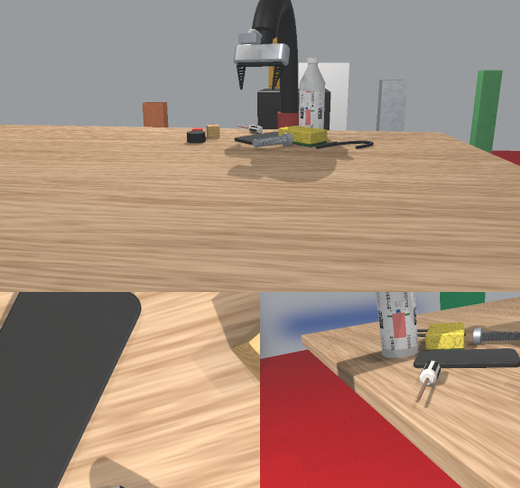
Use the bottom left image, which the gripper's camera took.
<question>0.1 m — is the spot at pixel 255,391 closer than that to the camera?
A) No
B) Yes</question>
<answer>A)</answer>
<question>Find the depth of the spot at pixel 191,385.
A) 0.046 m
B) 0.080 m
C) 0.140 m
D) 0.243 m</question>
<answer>D)</answer>
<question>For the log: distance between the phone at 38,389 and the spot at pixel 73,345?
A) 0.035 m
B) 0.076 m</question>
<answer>A)</answer>
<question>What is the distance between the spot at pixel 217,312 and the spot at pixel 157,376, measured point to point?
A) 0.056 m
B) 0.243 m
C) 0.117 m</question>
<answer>A)</answer>
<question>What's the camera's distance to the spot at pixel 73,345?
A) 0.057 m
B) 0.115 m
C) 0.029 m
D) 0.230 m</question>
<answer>D)</answer>
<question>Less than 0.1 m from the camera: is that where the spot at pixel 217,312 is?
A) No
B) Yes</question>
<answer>A)</answer>
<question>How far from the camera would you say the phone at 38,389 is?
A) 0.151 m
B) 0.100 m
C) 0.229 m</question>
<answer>C)</answer>
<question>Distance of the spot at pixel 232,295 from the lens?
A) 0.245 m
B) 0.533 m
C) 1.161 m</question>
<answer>A)</answer>
